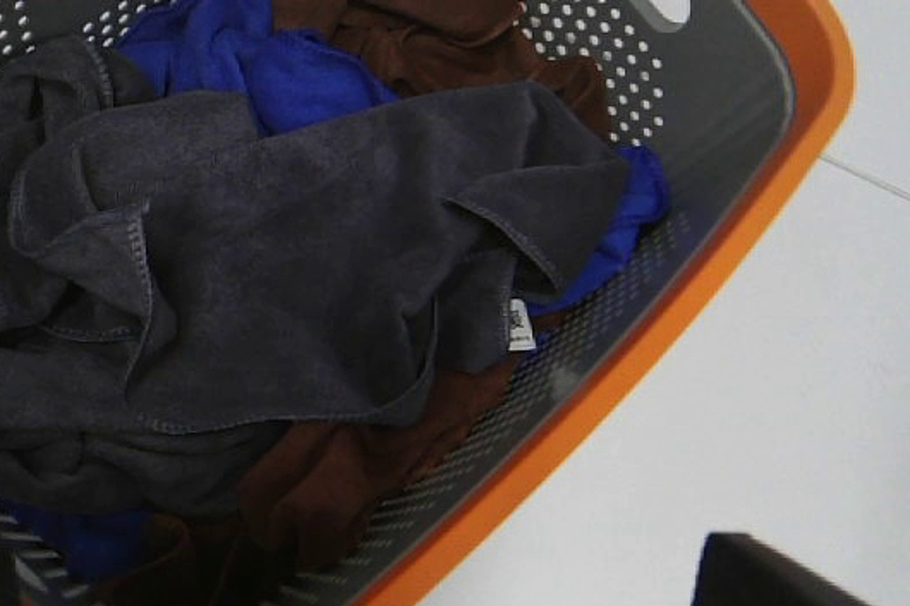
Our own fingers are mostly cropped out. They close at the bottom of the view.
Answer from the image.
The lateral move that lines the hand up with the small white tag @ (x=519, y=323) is 82 millimeters to the right.
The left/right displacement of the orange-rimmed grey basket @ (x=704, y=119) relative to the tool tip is 166 millimeters to the right.
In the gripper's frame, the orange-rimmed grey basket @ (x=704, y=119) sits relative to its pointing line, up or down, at 42 millimeters up.
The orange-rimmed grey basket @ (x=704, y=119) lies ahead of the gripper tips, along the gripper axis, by 310 millimeters.
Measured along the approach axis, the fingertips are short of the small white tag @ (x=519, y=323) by 284 millimeters.
